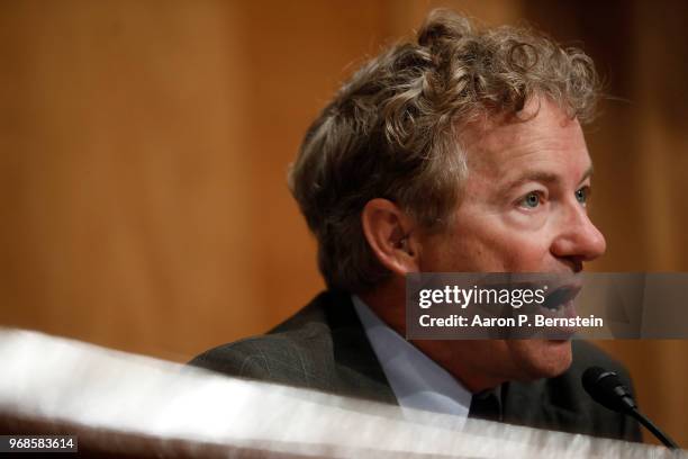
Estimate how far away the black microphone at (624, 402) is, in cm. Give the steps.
Opposite edges: (598, 366), (668, 447)
Physical size parallel to the image plane ≈ 6.7 cm
Size in the image = √((668 − 598)² + (447 − 366)²) = 107 px
Focal length ≈ 3880 px
Depth = focal length × physical size / size in the image = 3880 × 6.7 / 107 = 243.0 cm
